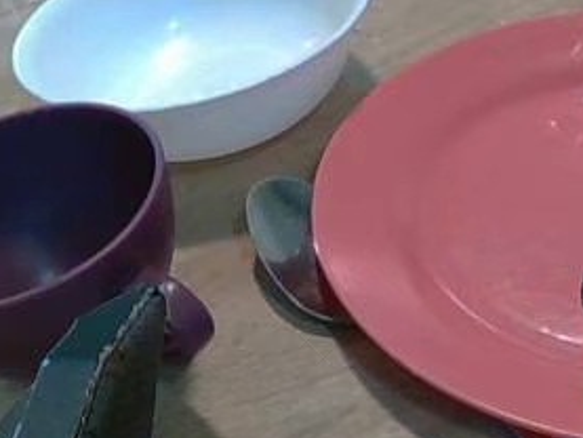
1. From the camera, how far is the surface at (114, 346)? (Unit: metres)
0.091
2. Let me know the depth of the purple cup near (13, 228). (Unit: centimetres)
30.1
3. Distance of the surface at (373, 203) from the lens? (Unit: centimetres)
30.4
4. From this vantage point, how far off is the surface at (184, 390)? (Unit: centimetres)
27.4
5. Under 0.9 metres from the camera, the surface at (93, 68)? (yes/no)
Yes.
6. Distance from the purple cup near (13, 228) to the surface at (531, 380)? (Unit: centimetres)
18.0
